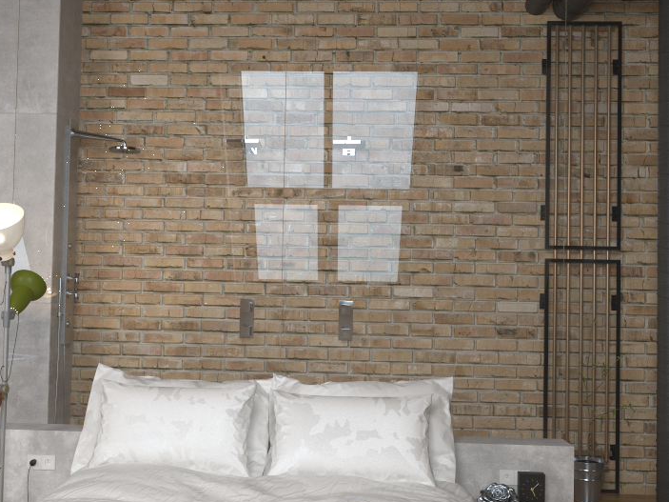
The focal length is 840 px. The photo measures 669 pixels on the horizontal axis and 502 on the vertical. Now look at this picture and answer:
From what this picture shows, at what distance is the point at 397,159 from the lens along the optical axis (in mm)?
4308

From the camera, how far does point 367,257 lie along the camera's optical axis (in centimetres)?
428

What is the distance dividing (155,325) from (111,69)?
4.42ft

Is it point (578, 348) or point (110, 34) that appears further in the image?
point (578, 348)

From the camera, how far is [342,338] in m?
4.26

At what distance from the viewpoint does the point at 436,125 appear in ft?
14.2

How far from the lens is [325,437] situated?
3.63 m

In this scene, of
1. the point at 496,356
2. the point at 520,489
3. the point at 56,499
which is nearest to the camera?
the point at 56,499

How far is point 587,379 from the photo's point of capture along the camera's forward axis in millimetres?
5202

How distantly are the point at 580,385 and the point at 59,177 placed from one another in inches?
129

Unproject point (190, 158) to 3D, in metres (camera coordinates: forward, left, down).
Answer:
(4.32, 0.74, -0.47)

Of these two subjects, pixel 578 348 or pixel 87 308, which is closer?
pixel 87 308

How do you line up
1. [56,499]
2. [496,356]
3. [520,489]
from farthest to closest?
[496,356], [520,489], [56,499]

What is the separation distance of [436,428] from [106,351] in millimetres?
1709

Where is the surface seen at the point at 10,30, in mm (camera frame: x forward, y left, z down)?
(5006, 1945, -1322)

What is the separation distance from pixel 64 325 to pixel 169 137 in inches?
43.6

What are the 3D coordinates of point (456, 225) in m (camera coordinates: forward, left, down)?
(4.29, -0.61, -0.13)

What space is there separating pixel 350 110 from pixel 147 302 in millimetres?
1427

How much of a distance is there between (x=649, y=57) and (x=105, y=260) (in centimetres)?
355

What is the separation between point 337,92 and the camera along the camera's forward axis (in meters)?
4.33

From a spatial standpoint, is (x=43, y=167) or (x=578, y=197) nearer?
(x=43, y=167)

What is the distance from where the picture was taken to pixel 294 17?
435cm

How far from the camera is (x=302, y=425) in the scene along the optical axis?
3664mm
